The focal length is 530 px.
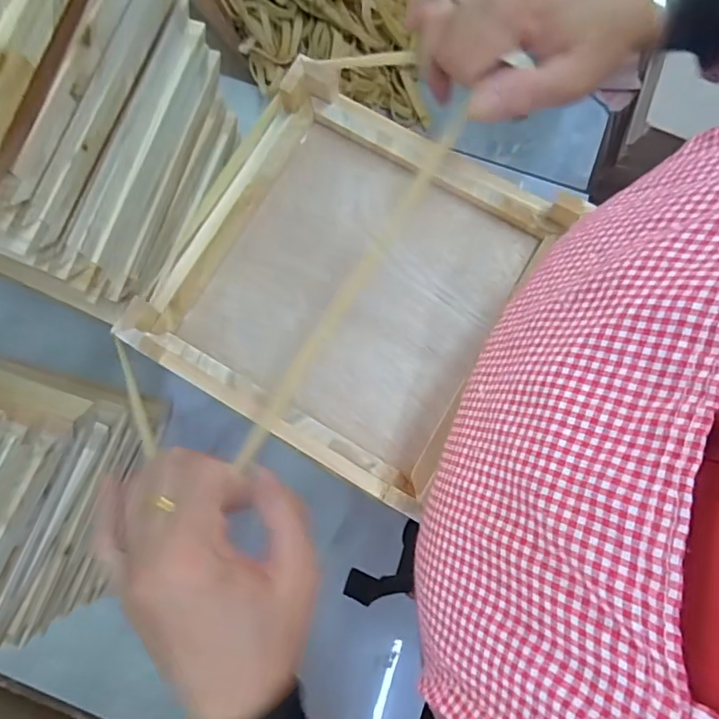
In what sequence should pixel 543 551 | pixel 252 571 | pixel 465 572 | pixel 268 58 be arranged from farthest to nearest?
pixel 268 58
pixel 252 571
pixel 465 572
pixel 543 551

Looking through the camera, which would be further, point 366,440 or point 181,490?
point 366,440

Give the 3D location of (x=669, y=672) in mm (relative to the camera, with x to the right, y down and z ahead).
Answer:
(76, 77, 131)

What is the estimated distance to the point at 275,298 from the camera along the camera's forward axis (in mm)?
326

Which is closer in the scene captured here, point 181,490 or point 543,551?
point 543,551

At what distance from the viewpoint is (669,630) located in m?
0.132

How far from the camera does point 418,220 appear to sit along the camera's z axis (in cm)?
32.9

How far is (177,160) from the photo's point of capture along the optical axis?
0.473 metres

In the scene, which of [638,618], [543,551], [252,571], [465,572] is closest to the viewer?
[638,618]

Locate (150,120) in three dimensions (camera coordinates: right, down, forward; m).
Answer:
(-0.164, -0.188, 0.419)

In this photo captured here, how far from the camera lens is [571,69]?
28.4cm

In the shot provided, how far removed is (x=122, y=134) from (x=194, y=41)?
0.113 m

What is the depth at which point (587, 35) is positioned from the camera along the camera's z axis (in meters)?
0.281

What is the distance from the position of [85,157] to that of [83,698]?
2.002 feet

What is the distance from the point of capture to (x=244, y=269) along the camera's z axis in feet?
1.079

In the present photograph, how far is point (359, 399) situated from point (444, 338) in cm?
6.3

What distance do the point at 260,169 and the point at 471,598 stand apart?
266mm

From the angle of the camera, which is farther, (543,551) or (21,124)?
(21,124)

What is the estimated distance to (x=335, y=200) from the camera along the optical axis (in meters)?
0.336

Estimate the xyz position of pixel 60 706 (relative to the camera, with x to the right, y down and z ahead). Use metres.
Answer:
(-0.347, 0.402, 0.617)

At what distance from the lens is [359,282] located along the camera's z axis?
32.5 centimetres

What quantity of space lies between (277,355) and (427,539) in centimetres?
14.6

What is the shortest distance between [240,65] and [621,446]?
0.865 metres
